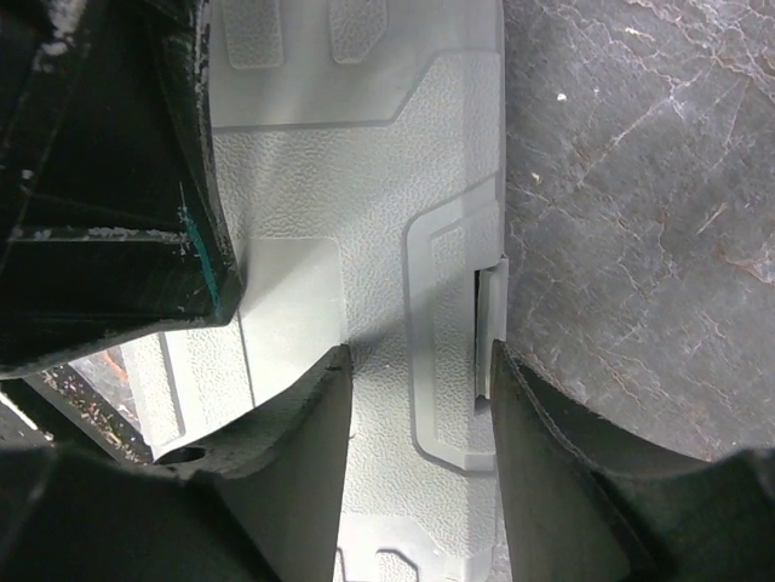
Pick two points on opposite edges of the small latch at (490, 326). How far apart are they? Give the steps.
Actual size ≈ 4.0 cm
Opposite edges: (488, 399), (493, 266)
Apparent size = √((493 − 488)² + (399 − 266)²) = 133 px
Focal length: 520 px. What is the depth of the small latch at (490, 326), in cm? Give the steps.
Distance = focal length × actual size / apparent size = 520 × 4.0 / 133 = 15.6 cm
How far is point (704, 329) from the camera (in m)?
0.188
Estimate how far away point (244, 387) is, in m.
0.157
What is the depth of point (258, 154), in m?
0.132
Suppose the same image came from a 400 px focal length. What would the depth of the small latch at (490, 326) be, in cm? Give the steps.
Distance = focal length × actual size / apparent size = 400 × 4.0 / 133 = 12.0 cm
